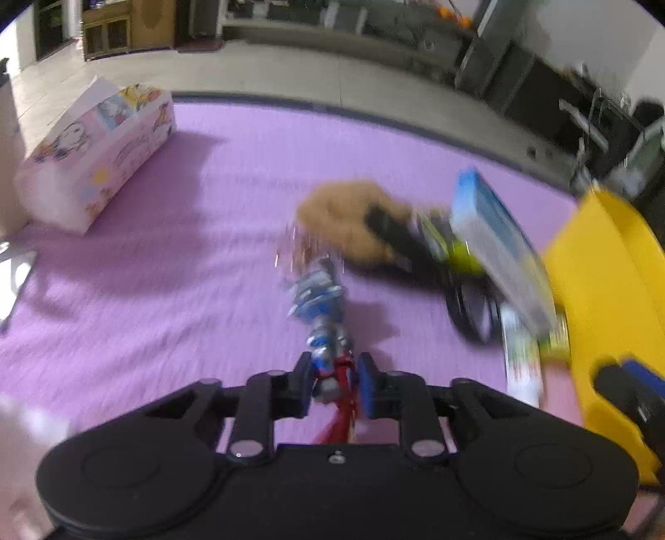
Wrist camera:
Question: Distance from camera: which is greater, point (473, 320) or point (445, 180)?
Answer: point (445, 180)

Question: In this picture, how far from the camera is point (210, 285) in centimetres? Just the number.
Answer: 18.8

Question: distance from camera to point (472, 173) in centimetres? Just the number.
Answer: 20.4

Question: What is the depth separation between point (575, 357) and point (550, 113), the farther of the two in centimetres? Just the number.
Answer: 141.2

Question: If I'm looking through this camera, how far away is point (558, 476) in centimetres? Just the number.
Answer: 4.2

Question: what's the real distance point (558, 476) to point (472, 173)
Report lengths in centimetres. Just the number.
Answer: 21.1

